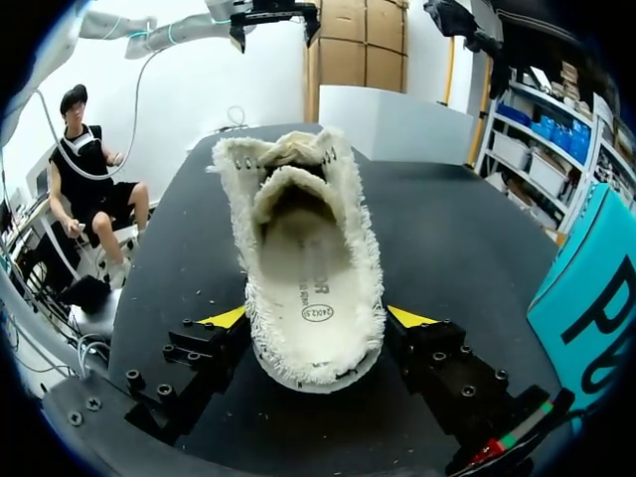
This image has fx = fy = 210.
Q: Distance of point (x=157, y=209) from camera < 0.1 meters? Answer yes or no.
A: no
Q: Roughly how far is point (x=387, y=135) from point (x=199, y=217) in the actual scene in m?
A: Close to 0.343 meters.
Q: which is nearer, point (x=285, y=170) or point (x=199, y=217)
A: Point (x=285, y=170) is closer.
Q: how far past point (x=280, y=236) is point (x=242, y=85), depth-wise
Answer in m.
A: Around 0.973 meters deeper.
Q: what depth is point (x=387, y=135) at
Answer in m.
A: Somewhere near 0.348 meters.
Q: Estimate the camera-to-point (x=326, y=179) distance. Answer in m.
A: 0.138 meters or so.
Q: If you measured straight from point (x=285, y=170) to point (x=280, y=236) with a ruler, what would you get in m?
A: Close to 0.045 meters.
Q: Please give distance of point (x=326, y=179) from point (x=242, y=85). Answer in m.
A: About 1.486 meters.
